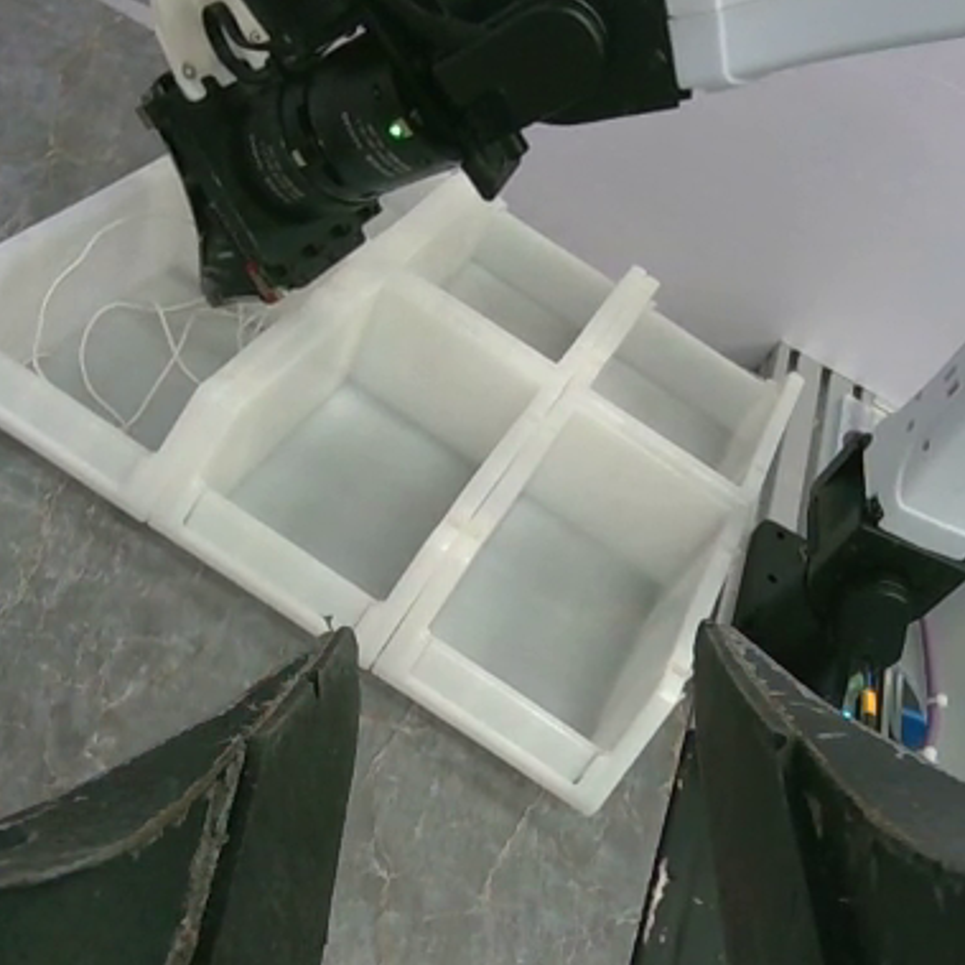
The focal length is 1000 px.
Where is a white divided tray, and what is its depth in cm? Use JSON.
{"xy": [507, 558], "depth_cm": 55.2}
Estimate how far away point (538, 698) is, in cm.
50.5
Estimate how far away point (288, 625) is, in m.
0.476
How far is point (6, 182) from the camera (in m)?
0.571
